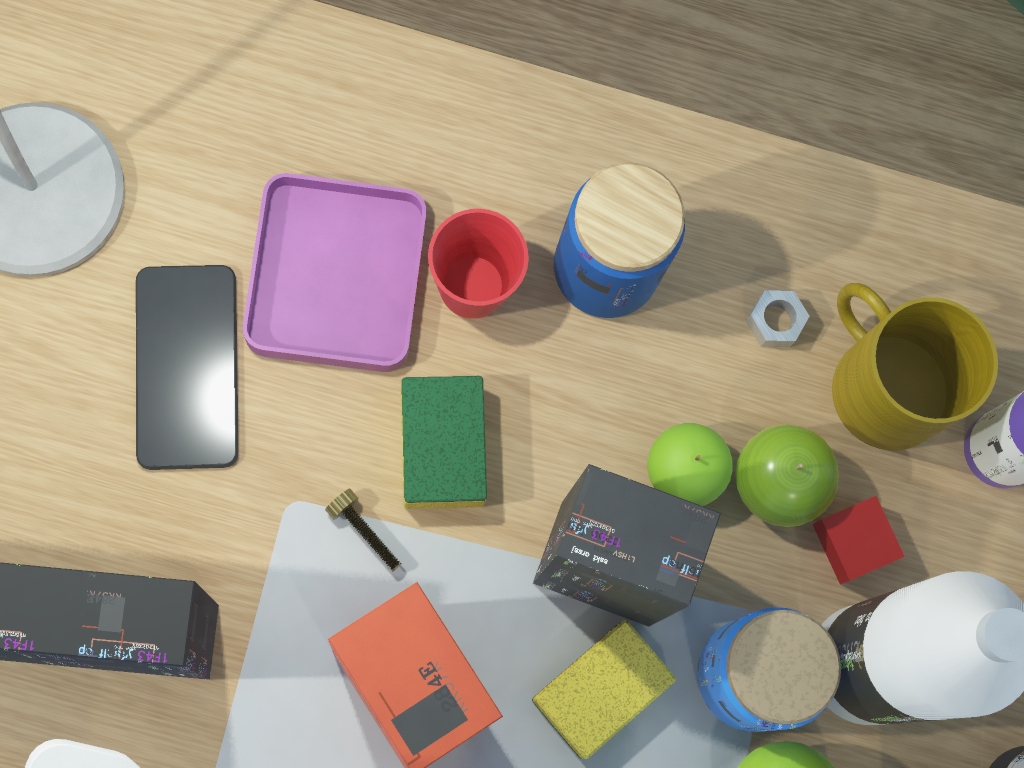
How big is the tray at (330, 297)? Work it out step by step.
Physical size ≈ 14.1 cm
Endpoints: (322, 363), (346, 181)
Size in the image = √((346 − 322)² + (363 − 181)²) = 184 px
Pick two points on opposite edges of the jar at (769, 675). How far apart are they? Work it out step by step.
Physical size ≈ 7.9 cm
Endpoints: (762, 609), (775, 729)
Size in the image = √((775 − 762)² + (729 − 609)²) = 121 px
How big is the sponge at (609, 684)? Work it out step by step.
Physical size ≈ 8.8 cm
Endpoints: (557, 730), (650, 649)
Size in the image = √((650 − 557)² + (730 − 649)²) = 123 px
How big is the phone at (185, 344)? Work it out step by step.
Physical size ≈ 15.1 cm
Endpoints: (184, 266), (187, 468)
Size in the image = √((187 − 184)² + (468 − 266)²) = 202 px
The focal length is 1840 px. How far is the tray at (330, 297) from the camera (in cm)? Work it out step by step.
Depth = focal length × physical size / size in the image = 1840 × 14.1 / 184 = 141.0 cm
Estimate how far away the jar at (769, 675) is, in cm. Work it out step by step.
Depth = focal length × physical size / size in the image = 1840 × 7.9 / 121 = 120.1 cm
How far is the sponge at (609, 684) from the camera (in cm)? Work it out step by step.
Depth = focal length × physical size / size in the image = 1840 × 8.8 / 123 = 131.6 cm
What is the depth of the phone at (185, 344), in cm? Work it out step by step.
Depth = focal length × physical size / size in the image = 1840 × 15.1 / 202 = 137.5 cm
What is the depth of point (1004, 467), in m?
1.325
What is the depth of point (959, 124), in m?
2.339
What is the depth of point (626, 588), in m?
1.191
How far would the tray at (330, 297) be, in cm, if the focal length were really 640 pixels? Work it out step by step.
Depth = focal length × physical size / size in the image = 640 × 14.1 / 184 = 49.0 cm
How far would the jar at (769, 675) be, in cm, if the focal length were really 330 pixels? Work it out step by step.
Depth = focal length × physical size / size in the image = 330 × 7.9 / 121 = 21.5 cm
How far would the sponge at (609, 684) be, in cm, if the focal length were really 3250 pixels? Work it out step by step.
Depth = focal length × physical size / size in the image = 3250 × 8.8 / 123 = 232.5 cm
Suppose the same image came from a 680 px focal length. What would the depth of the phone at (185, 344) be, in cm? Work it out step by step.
Depth = focal length × physical size / size in the image = 680 × 15.1 / 202 = 50.8 cm
